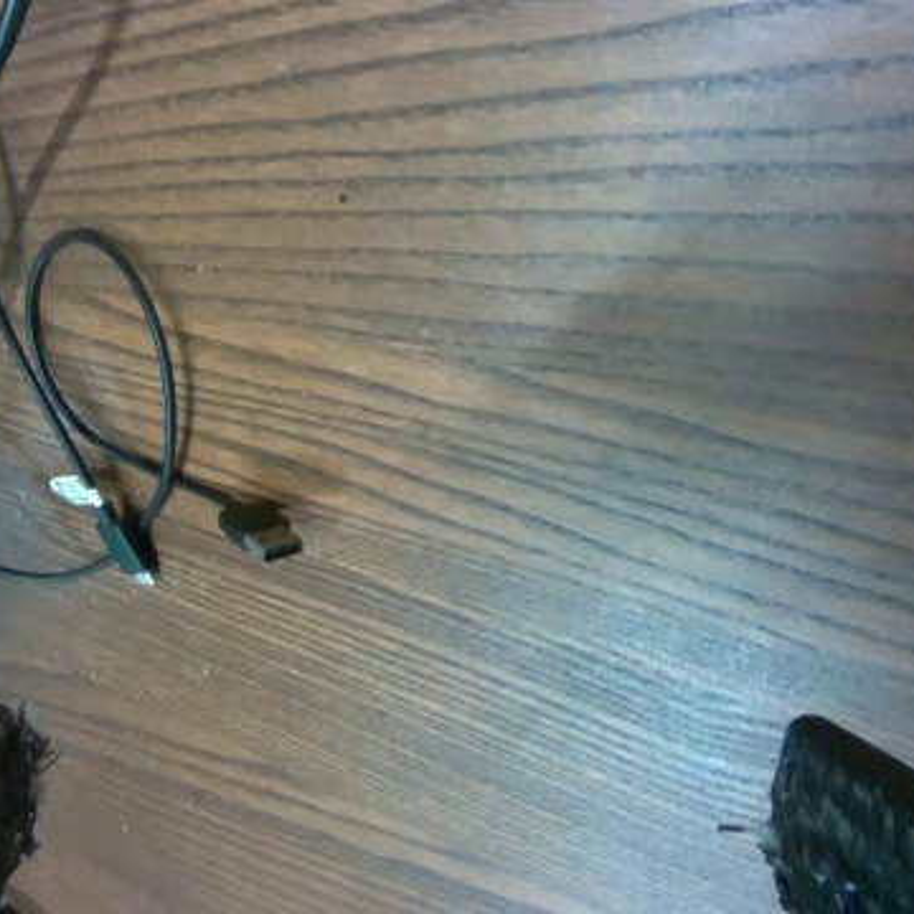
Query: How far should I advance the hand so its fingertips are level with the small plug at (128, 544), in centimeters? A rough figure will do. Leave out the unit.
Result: 17
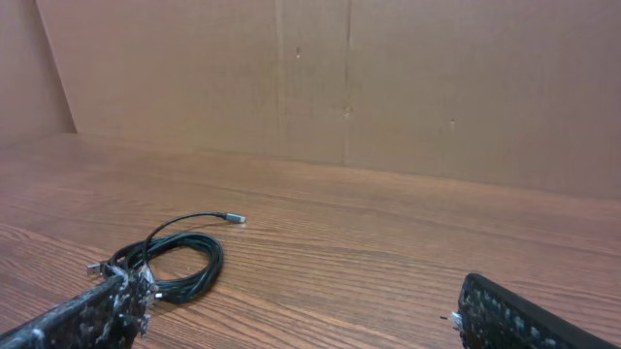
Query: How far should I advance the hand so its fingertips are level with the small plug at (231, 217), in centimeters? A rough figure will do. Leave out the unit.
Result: 33
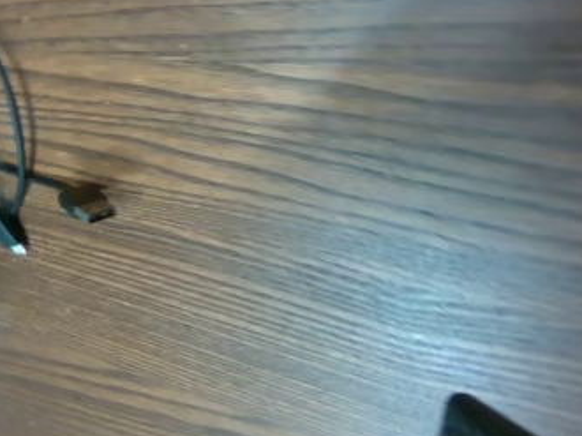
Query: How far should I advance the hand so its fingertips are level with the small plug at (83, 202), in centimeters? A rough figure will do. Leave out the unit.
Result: 14
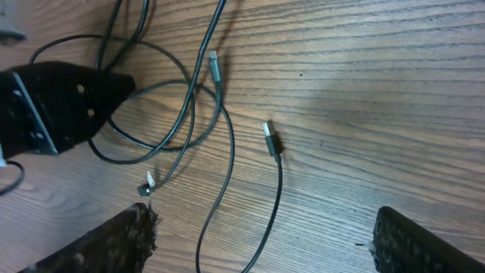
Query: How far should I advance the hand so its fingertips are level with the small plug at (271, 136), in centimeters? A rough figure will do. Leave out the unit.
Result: 15
